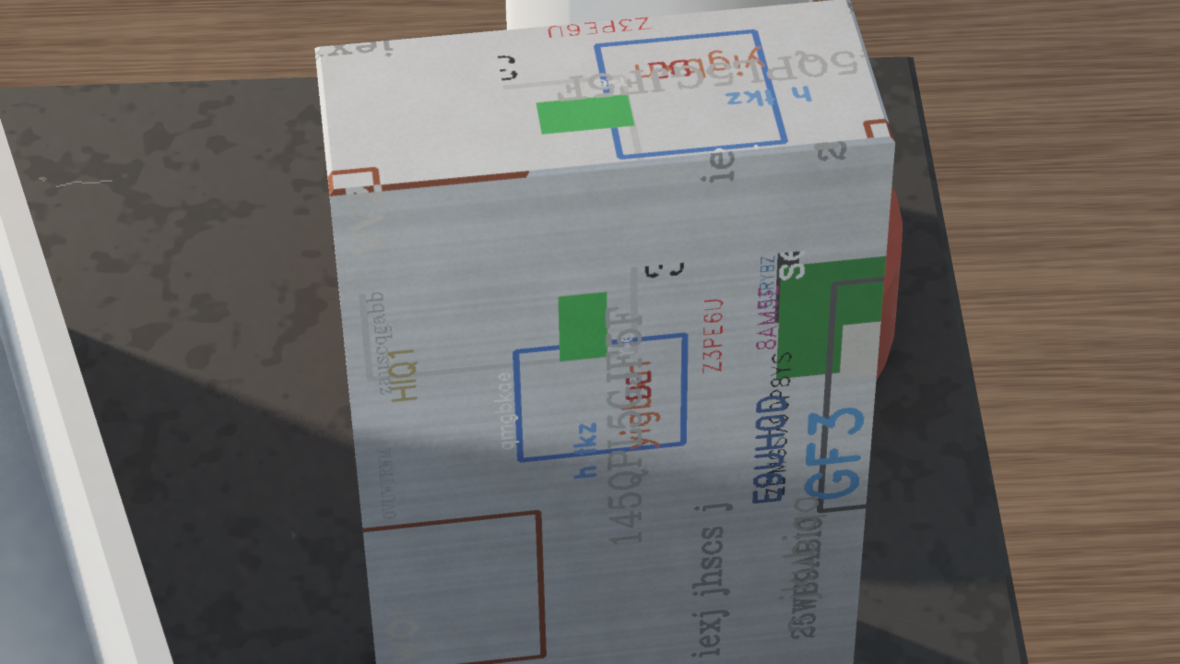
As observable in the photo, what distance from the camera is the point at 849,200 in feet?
1.630

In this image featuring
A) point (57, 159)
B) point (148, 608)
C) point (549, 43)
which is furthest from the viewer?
point (57, 159)

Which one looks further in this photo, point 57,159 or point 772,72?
point 57,159

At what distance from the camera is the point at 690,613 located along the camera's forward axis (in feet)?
1.863

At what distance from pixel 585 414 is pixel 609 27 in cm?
7.0

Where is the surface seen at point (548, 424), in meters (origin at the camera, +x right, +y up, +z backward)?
(-0.007, -0.017, -0.526)

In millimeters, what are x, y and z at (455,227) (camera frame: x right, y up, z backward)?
(-23, 18, -489)

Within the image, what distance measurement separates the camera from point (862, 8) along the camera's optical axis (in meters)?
2.002

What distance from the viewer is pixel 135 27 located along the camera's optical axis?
1997 millimetres

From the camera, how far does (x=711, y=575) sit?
561 millimetres

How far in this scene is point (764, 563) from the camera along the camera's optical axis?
22.05 inches

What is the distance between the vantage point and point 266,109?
0.754 metres

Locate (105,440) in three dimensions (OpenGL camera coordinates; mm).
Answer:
(-112, -25, -669)

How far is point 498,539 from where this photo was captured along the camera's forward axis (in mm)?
545

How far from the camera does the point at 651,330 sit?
0.512 meters

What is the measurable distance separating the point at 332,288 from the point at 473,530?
0.174m

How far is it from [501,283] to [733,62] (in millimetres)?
56

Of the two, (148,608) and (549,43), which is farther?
(549,43)

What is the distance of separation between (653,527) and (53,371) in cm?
11.6

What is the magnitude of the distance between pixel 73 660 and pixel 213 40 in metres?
1.401

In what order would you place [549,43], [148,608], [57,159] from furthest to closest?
[57,159] → [549,43] → [148,608]
